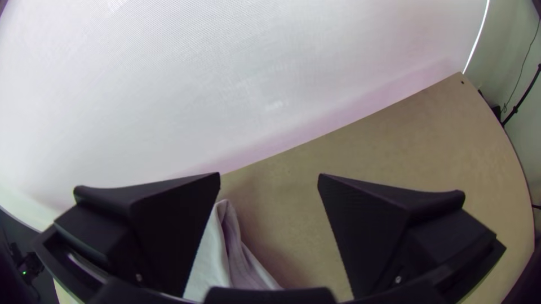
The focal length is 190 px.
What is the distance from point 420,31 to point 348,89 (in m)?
0.129

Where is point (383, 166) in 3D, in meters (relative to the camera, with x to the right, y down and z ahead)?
(0.108, 0.037, 0.158)

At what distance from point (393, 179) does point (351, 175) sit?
43 mm

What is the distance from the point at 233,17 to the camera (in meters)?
0.113

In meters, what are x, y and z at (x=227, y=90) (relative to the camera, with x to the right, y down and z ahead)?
(-0.035, -0.031, 0.157)

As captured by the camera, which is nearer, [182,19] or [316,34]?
[182,19]

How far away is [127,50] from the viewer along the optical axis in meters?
0.105

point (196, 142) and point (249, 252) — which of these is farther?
point (196, 142)

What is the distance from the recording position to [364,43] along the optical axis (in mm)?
156

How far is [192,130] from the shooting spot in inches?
6.94

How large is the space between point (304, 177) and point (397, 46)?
6.89 inches

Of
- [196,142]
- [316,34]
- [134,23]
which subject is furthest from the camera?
[196,142]

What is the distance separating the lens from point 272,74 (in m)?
0.157

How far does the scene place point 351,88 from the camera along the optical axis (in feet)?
0.608

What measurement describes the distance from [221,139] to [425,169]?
0.211 m

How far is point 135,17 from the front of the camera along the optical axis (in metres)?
0.092

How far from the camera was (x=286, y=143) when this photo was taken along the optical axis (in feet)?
0.665

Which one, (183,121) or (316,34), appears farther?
(183,121)

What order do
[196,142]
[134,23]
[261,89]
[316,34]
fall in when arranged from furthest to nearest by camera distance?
[196,142] > [261,89] > [316,34] > [134,23]

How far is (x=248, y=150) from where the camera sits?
20.5cm

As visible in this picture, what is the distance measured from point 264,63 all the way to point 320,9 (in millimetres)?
63

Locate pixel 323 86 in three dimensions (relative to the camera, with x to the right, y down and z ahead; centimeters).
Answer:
(5.1, -4.0, 17.7)

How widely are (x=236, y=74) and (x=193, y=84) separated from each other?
0.116ft
